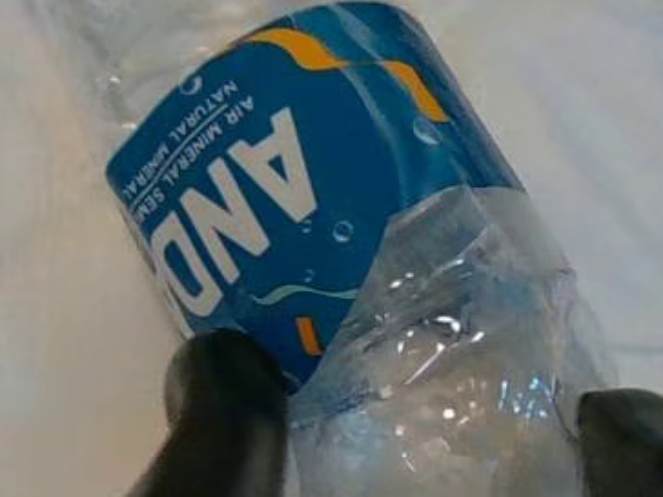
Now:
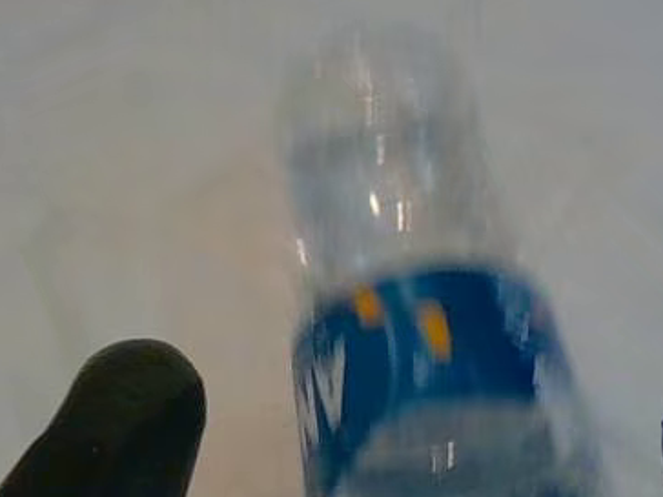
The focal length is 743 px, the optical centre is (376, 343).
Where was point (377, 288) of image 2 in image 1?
moved
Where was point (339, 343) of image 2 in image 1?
moved
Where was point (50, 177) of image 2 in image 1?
out of view
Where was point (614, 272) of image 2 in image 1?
hidden
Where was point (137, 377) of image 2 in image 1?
on the gripper
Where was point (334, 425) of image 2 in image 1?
moved
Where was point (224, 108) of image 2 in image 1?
out of view
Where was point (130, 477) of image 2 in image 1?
on the gripper
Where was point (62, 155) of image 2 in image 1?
out of view
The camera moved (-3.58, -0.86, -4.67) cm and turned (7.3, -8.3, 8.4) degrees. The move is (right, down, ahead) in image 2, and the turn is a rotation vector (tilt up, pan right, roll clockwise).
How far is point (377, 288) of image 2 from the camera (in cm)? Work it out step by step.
Same point in image 1: it moved, so can't triangulate
Depth by eye ≈ 15.3 cm
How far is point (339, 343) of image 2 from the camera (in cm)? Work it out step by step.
Same point in image 1: it moved, so can't triangulate
Depth by eye ≈ 14.9 cm
